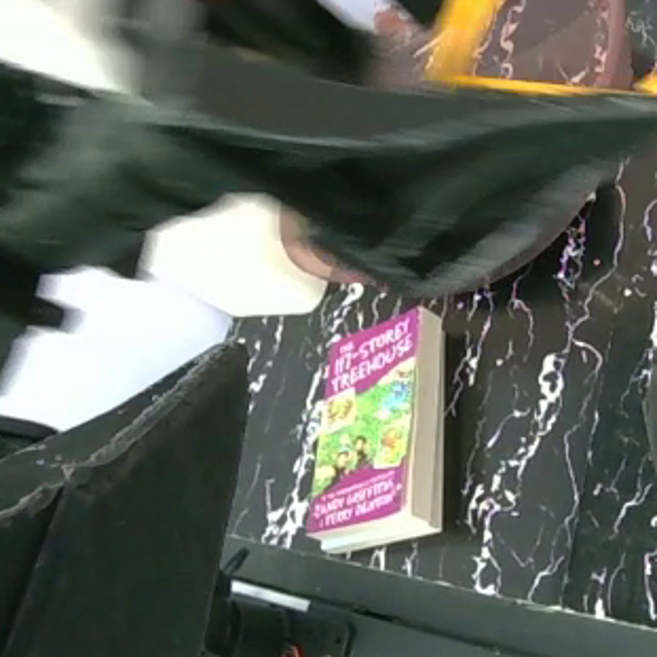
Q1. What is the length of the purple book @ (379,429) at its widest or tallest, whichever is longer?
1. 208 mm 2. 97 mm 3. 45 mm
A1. 1. 208 mm

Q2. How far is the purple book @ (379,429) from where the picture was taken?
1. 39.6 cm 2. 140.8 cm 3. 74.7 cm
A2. 3. 74.7 cm

